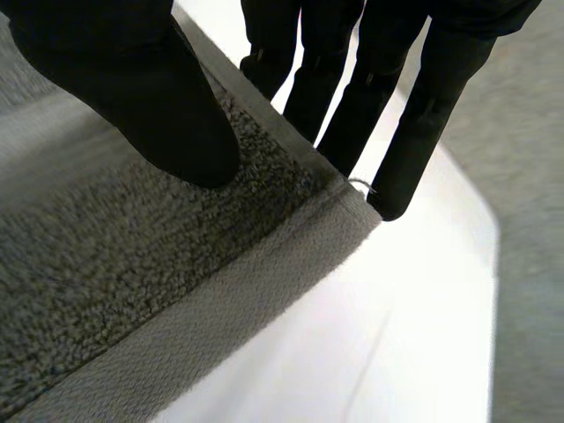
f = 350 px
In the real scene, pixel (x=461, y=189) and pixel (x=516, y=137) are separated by 0.113 metres, point to point.
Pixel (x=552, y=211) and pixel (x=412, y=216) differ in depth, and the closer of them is pixel (x=412, y=216).
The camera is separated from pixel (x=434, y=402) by 0.265 metres.
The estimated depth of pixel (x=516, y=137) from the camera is 0.518 metres.
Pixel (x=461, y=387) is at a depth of 0.298 metres.
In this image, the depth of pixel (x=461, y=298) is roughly 0.366 metres.
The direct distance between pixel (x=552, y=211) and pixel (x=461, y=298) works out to 0.301 metres.
